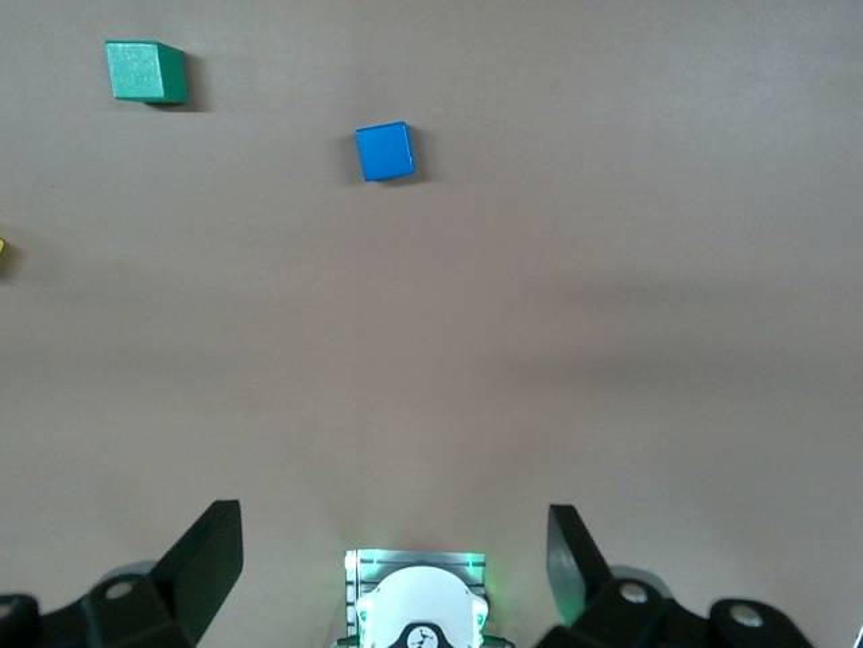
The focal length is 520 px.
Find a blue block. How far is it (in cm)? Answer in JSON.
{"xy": [384, 145], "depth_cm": 50.7}
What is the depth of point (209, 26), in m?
0.51
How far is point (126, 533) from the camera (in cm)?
71.3
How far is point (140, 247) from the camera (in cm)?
58.5
